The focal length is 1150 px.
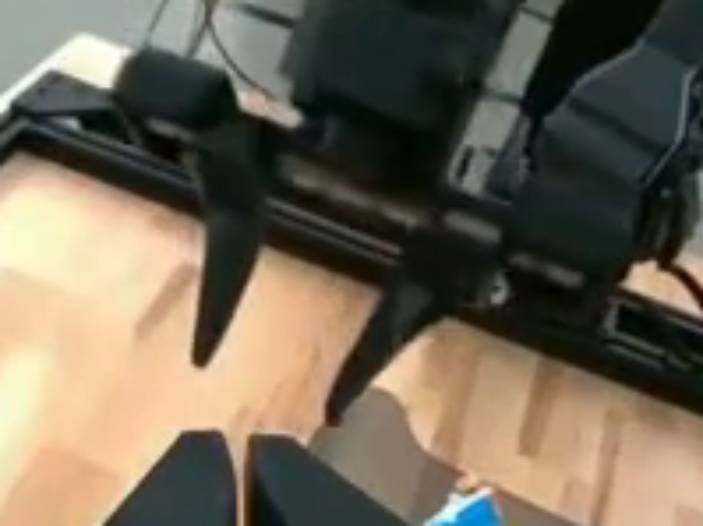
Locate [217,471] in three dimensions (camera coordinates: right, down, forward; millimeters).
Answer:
(-12, 18, 97)

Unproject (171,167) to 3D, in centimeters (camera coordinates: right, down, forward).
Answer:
(-11.9, -6.2, 74.0)

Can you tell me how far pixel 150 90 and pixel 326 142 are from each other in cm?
6.7

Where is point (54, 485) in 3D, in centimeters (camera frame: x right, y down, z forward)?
(-14.2, 10.7, 53.1)

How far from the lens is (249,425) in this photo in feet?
1.978

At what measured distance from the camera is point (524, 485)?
629mm

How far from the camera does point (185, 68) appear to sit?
41.5cm

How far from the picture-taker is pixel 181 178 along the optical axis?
0.739m

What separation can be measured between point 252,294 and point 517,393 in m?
0.163

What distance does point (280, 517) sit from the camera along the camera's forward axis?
0.287 feet

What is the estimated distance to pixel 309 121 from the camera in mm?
415

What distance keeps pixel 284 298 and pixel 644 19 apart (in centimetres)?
44.4

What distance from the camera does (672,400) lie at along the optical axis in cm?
72.1

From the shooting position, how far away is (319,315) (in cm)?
69.2

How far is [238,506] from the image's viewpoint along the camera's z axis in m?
0.090

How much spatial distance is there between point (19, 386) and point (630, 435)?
0.346 m
